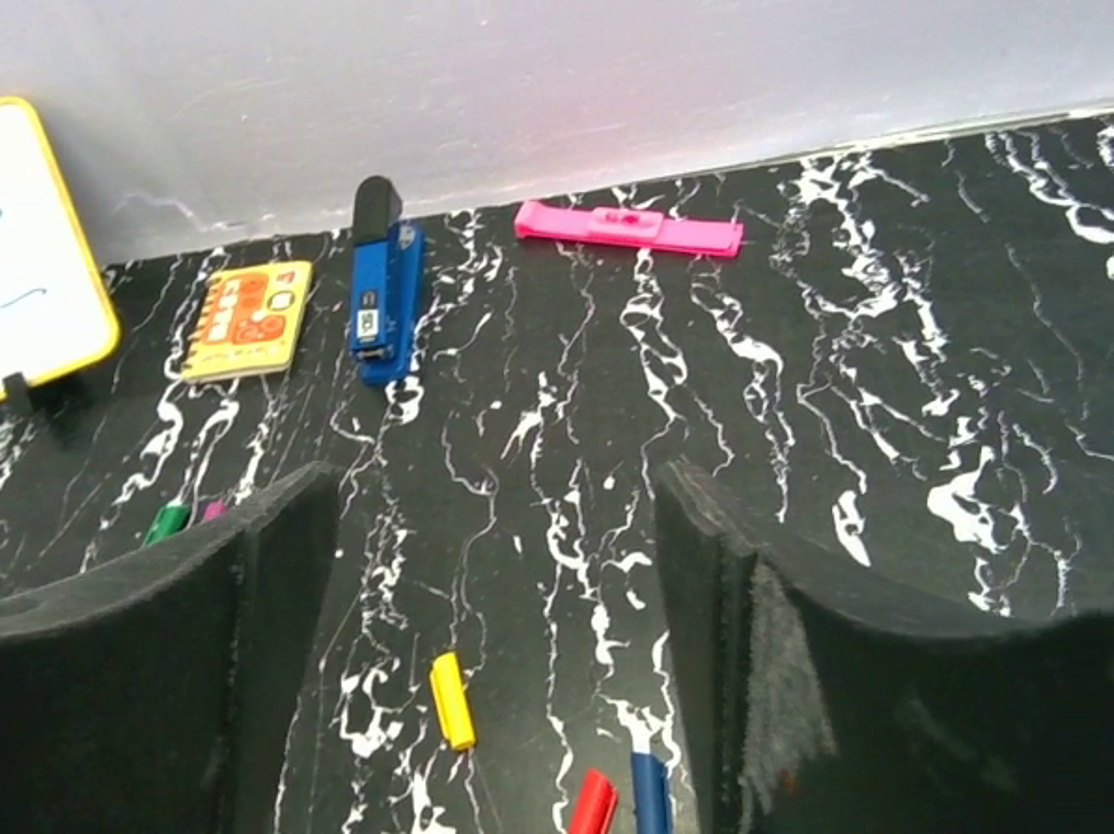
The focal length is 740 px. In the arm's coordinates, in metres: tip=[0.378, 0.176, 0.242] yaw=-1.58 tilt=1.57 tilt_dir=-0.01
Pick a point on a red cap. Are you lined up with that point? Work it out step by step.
Red cap: at (598, 797)
Spot straight below the gripper: (625, 752)
Error right in the image ~ -0.012 m
Error up in the image ~ -0.019 m
Image right, in the arm's axes = (cos(yaw), sin(yaw)) = (cos(-1.58), sin(-1.58)) = (-0.009, -1.000)
Image up, in the arm's axes = (-sin(yaw), cos(yaw)) = (1.000, -0.009)
Move = error right * image right + error up * image up = -0.012 * (-0.009, -1.000) + (-0.019) * (1.000, -0.009) = (-0.019, 0.012) m
New position = tip + move = (0.378, 0.176) + (-0.019, 0.012) = (0.359, 0.188) m
Distance to move = sqrt((-0.019)**2 + 0.012**2) = 0.022 m
Lined up (within 0.02 m)? 0.022 >= 0.02, so no
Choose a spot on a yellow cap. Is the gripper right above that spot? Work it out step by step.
Yellow cap: at (456, 726)
Spot straight below the gripper: (625, 752)
Error right in the image ~ -0.074 m
Error up in the image ~ 0.012 m
Image right, in the arm's axes = (cos(yaw), sin(yaw)) = (cos(-1.58), sin(-1.58)) = (-0.009, -1.000)
Image up, in the arm's axes = (-sin(yaw), cos(yaw)) = (1.000, -0.009)
Move = error right * image right + error up * image up = -0.074 * (-0.009, -1.000) + 0.012 * (1.000, -0.009) = (0.013, 0.074) m
New position = tip + move = (0.378, 0.176) + (0.013, 0.074) = (0.391, 0.250) m
Distance to move = sqrt(0.013**2 + 0.074**2) = 0.075 m
Lined up (within 0.02 m)? 0.075 >= 0.02, so no
